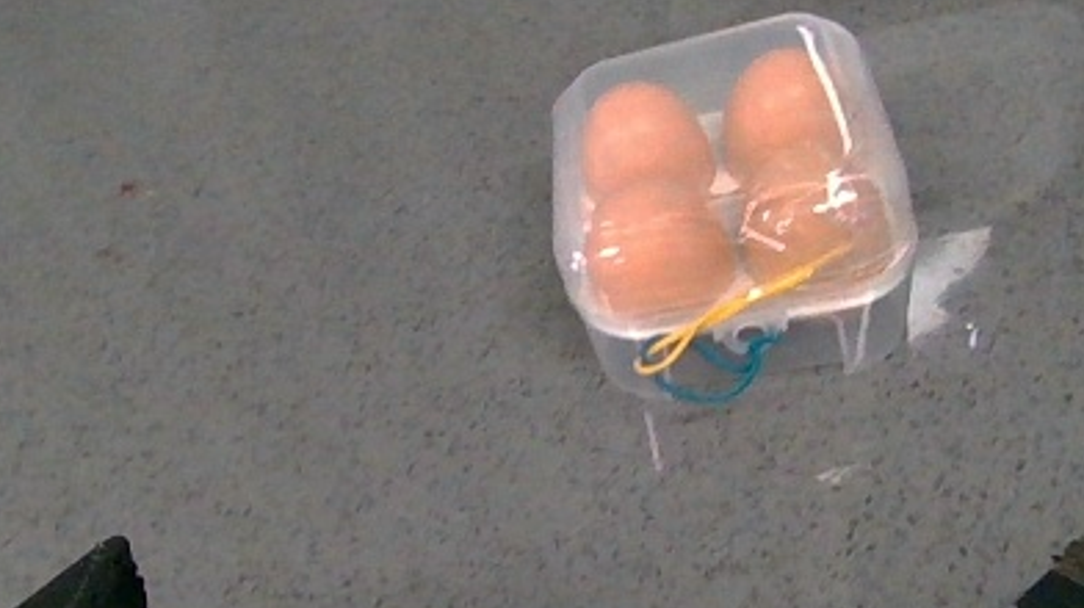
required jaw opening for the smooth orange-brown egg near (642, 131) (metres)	0.04
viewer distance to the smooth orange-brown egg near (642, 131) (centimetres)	34
